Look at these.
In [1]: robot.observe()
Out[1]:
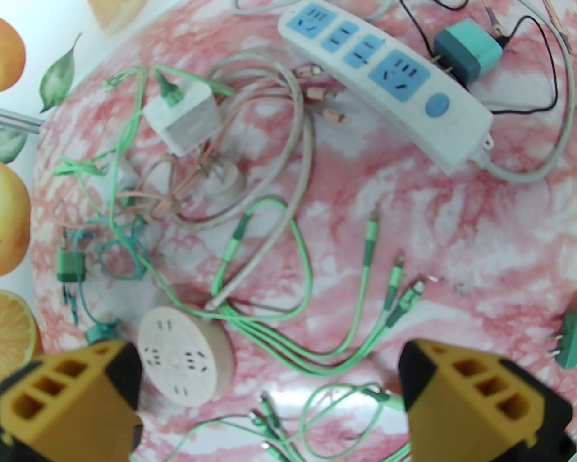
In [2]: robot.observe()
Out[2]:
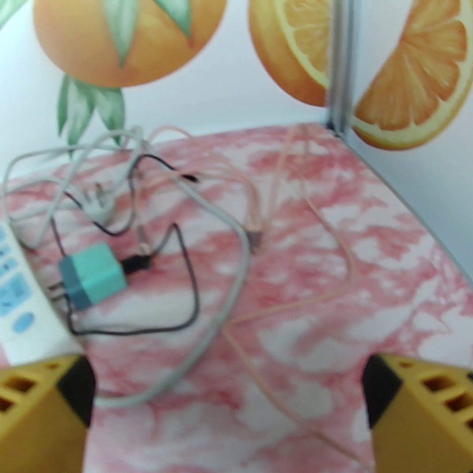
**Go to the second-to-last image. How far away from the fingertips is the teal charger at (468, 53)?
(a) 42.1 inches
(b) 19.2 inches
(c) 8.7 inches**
c

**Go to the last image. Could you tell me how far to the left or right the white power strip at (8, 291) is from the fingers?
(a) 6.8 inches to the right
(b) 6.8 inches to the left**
b

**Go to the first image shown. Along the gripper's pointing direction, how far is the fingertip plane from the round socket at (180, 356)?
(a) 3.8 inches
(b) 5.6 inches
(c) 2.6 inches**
a

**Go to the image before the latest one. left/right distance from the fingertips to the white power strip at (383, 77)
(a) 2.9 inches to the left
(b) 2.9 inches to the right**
b

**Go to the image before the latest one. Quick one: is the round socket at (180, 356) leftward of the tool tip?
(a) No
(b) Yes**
b

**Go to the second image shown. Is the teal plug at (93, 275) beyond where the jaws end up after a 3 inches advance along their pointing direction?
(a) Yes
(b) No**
a

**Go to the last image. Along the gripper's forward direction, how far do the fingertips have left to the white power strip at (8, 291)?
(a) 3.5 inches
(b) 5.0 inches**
a

